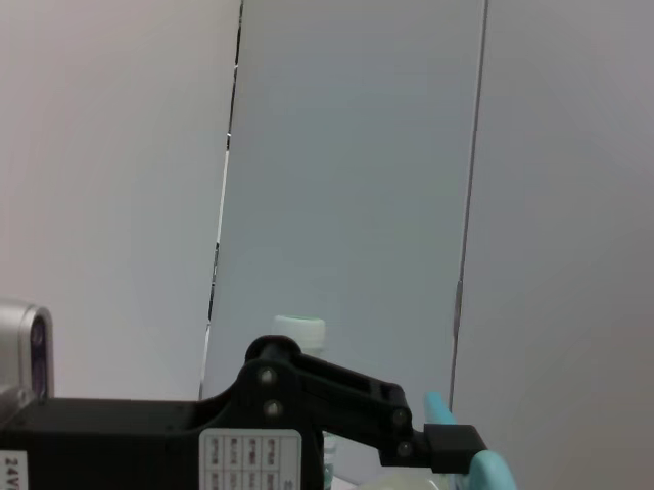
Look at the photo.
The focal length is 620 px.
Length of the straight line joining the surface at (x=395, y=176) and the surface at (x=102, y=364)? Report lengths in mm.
420

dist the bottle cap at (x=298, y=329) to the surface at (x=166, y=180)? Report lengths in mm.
486

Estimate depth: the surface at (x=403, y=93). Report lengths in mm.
638

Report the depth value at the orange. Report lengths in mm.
not visible

